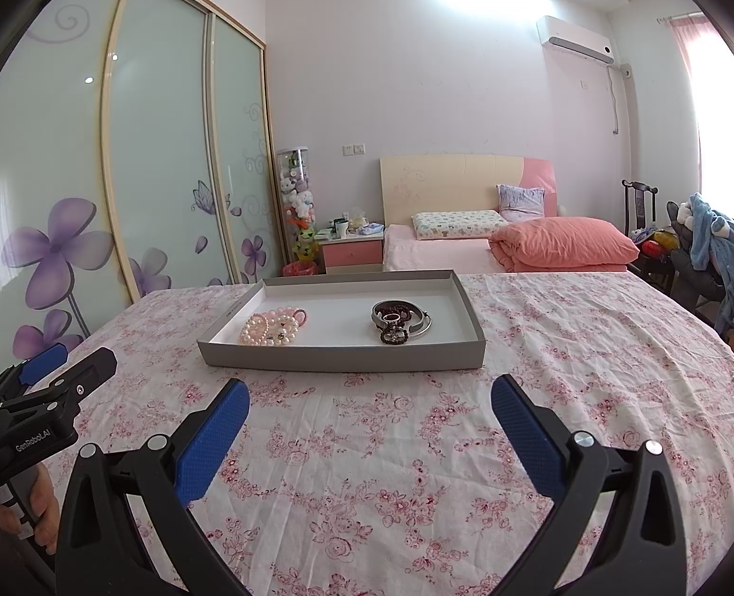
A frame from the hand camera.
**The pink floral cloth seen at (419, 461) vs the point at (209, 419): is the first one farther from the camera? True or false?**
true

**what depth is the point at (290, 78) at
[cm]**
189.0 cm

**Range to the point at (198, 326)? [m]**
0.428 m

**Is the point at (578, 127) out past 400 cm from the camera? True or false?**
false

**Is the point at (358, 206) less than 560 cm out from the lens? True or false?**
true

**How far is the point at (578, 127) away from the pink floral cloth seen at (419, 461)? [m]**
3.003 m

